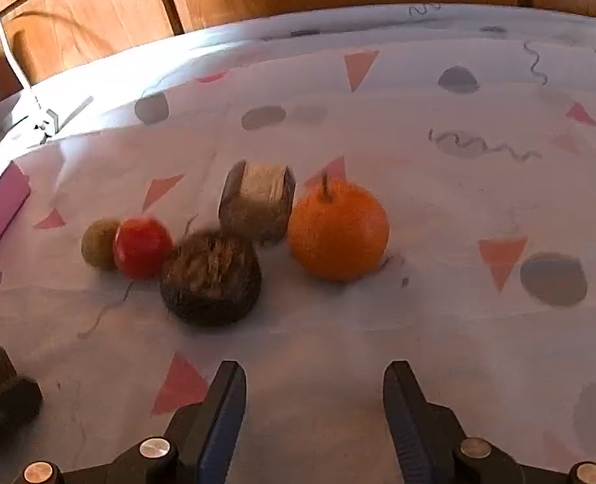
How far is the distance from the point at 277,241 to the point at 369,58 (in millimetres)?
163

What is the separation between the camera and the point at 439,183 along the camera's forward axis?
0.626ft

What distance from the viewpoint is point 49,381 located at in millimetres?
144

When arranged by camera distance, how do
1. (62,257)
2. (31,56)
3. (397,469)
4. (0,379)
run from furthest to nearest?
(31,56) → (62,257) → (0,379) → (397,469)

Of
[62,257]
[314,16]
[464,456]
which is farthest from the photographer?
[314,16]

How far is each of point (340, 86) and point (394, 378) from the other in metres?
0.222

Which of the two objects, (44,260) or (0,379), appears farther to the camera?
(44,260)

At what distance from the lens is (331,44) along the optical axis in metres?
0.336

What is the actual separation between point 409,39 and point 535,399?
1.048 ft

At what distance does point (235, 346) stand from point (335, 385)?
0.041m

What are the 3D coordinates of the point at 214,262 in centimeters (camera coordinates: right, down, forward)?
(-3.1, 0.8, 15.0)

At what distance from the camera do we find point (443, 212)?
0.176 meters

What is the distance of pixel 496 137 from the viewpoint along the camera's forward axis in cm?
21.1

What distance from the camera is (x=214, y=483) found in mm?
75

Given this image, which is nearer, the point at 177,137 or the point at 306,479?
the point at 306,479

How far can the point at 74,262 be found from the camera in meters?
0.197

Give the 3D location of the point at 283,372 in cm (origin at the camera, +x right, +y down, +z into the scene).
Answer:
(-0.5, 4.5, 13.4)

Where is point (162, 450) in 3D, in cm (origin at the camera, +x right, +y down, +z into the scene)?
(-2.9, 4.3, 7.3)

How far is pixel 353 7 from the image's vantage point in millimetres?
356

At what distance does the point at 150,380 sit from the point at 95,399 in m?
0.026

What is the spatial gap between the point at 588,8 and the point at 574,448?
1.523ft

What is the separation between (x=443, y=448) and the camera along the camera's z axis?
72 mm
